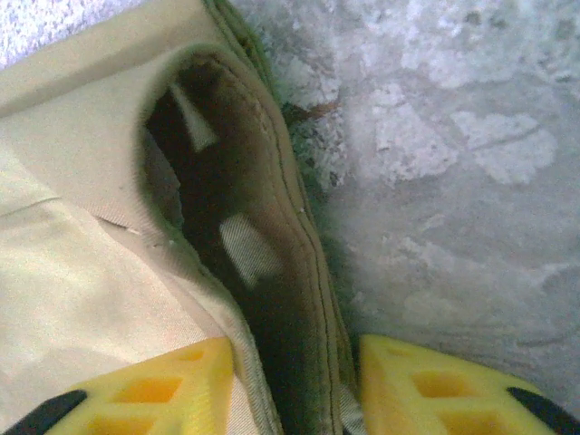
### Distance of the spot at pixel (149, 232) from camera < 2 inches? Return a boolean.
false

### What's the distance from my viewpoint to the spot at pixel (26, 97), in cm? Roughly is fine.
11 centimetres.

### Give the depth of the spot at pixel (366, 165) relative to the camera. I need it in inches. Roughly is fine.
Estimated at 3 inches.

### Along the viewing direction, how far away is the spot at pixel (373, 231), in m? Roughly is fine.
Close to 0.08 metres.

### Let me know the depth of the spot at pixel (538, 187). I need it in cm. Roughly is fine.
Approximately 6 centimetres.

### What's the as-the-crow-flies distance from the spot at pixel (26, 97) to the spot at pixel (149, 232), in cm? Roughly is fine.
Close to 8 centimetres.

